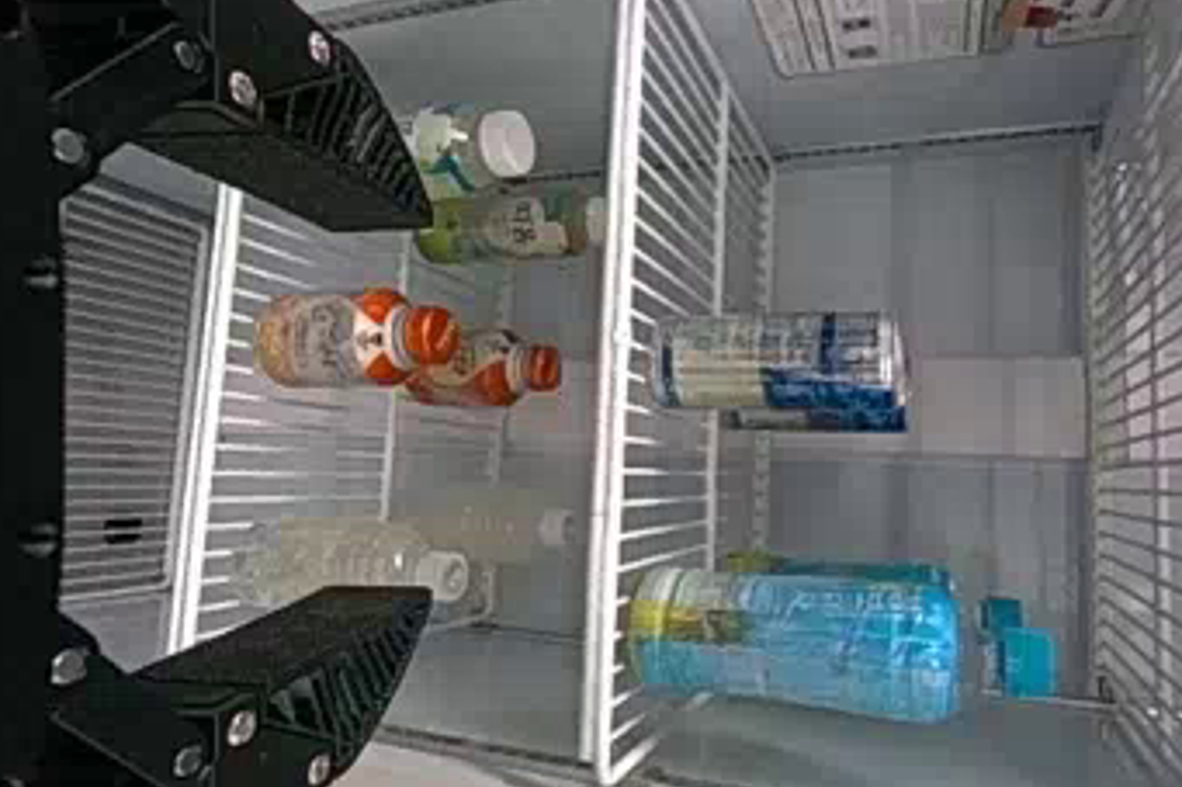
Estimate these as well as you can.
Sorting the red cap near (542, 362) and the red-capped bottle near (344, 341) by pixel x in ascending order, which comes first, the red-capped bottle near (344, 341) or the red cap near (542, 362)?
The red-capped bottle.

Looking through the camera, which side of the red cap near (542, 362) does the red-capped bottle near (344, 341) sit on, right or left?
Left.

